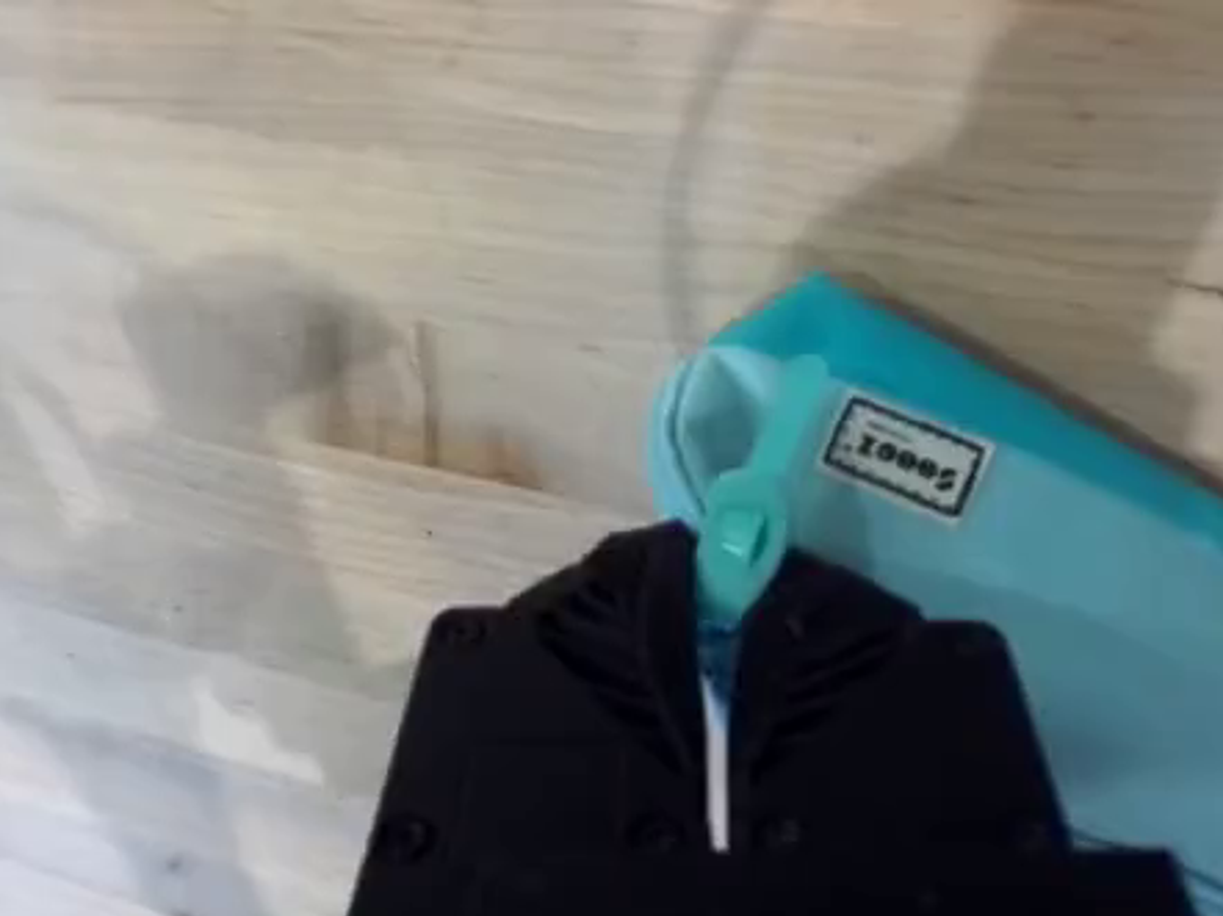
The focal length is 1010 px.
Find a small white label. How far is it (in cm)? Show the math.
Position in the image: (897, 452)
Edge pixels: (834, 429), (974, 483)
Apparent size = √((974 − 834)² + (483 − 429)²) = 150 px
Real size ≈ 3.1 cm
Depth = focal length × real size / apparent size = 1010 × 3.1 / 150 = 20.9 cm
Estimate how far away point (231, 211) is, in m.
0.299
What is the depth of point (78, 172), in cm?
30.8
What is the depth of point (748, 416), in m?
0.213
